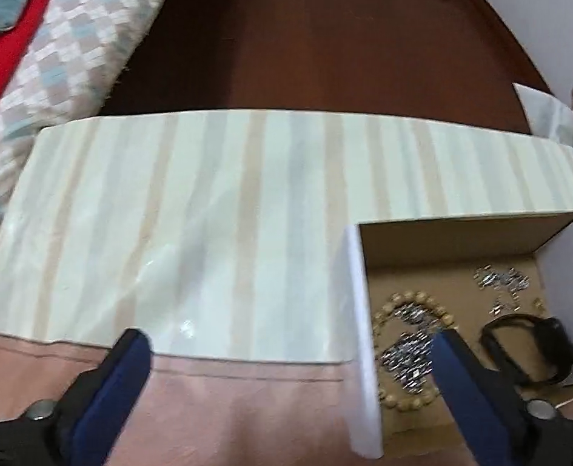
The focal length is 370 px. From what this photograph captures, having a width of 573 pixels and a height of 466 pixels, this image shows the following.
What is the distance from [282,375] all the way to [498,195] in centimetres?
23.4

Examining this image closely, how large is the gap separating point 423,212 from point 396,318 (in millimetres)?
90

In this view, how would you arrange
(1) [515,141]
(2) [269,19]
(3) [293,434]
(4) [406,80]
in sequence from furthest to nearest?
(2) [269,19] → (4) [406,80] → (1) [515,141] → (3) [293,434]

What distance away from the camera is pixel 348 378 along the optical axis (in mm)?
214

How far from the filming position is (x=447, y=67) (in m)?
1.045

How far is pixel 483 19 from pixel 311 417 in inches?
63.61

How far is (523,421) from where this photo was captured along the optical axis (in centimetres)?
6.2

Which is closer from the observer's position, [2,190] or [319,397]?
[319,397]

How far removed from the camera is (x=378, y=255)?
9.16 inches

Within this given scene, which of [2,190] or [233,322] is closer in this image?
[233,322]

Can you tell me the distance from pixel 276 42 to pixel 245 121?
2.958ft

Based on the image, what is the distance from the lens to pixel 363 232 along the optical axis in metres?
0.204

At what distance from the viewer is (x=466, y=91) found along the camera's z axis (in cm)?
99.7

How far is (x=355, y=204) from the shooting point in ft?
0.925

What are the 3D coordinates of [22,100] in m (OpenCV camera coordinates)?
(-0.285, -0.141, 0.308)

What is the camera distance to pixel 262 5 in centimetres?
116.9

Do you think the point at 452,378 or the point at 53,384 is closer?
the point at 452,378

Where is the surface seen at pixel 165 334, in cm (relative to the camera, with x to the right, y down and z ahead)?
(-8.1, 6.8, 23.5)

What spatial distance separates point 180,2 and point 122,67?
1.013m

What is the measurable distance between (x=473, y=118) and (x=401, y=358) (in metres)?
0.952

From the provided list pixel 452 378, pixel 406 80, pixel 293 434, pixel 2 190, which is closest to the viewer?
pixel 452 378

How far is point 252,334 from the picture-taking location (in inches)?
9.38

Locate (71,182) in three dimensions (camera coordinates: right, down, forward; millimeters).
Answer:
(-190, -43, 288)
